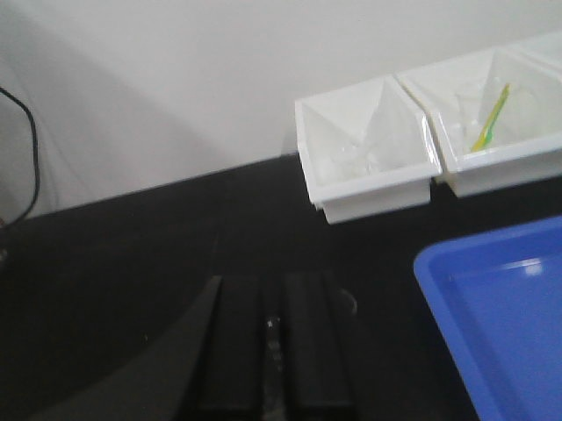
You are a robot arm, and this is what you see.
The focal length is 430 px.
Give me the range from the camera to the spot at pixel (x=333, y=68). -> Depth: 72.1 cm.
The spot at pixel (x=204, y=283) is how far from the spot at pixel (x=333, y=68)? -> The distance is about 41.2 cm.
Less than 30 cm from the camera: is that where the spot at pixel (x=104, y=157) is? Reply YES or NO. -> NO
